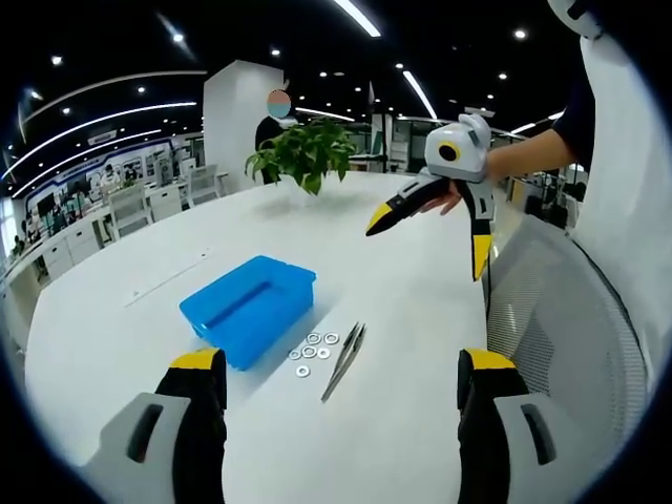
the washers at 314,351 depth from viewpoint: 250 millimeters.
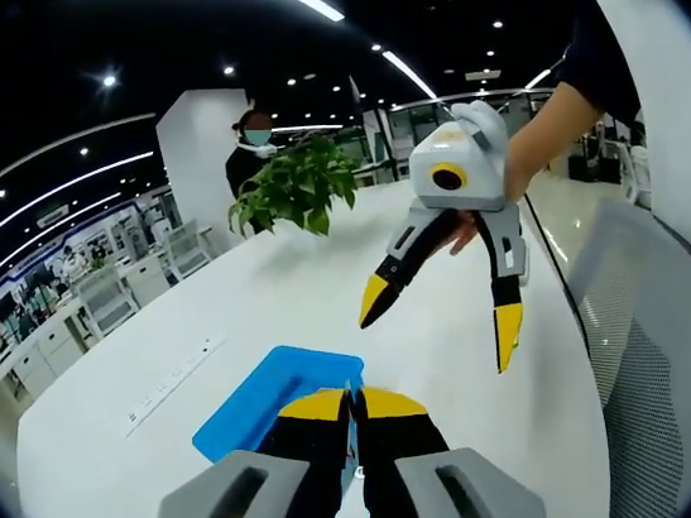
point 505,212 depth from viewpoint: 187 millimeters.
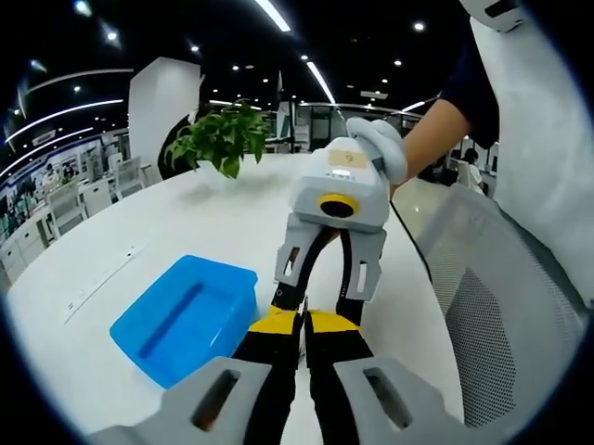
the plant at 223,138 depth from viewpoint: 565 millimeters.
